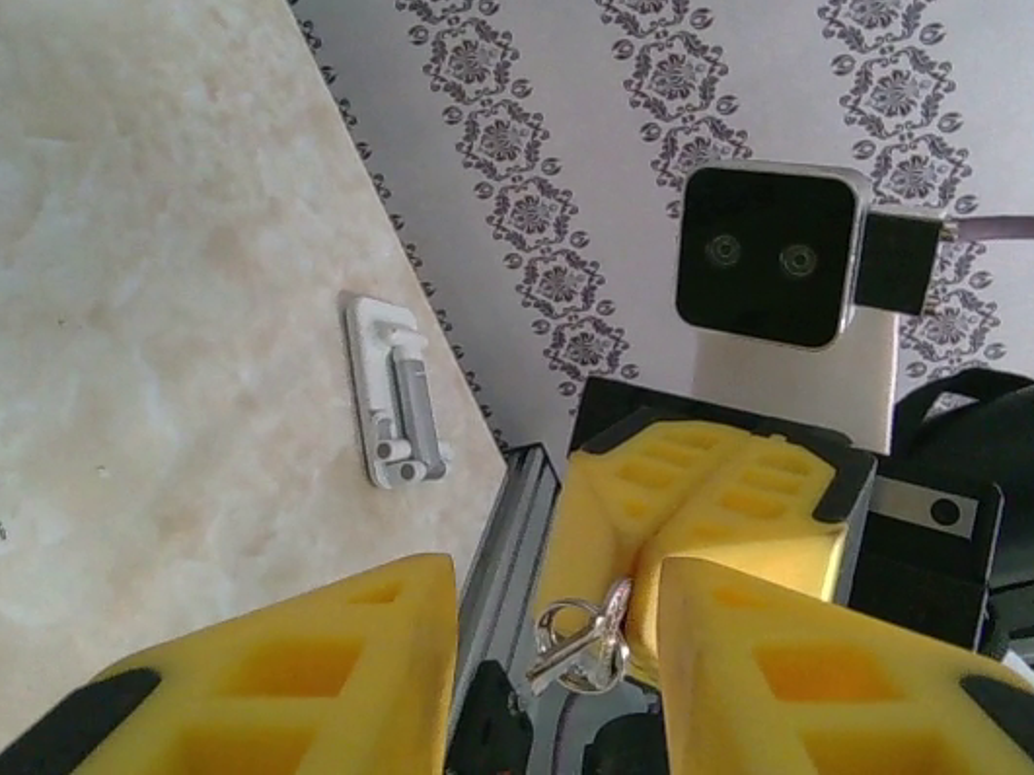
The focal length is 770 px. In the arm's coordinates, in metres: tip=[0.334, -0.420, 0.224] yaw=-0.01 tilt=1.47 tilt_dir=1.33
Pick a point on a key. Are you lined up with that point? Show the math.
Key: pixel (581, 639)
Spot straight below the gripper: left of the image
Error right in the image ≈ 0.025 m
Error up in the image ≈ 0.007 m
Image right, in the arm's axes = (cos(yaw), sin(yaw)) = (cos(-0.01), sin(-0.01)) = (1.000, -0.010)
Image up, in the arm's axes = (-sin(yaw), cos(yaw)) = (0.010, 1.000)
Move = error right · image right + error up · image up = 0.025 · (1.000, -0.010) + 0.007 · (0.010, 1.000) = (0.025, 0.007) m
New position = tip + move = (0.334, -0.420) + (0.025, 0.007) = (0.359, -0.413) m
Distance to move = √(0.025² + 0.007²) = 0.026 m
Lined up (within 0.02 m)? 0.026 ≥ 0.02, so no
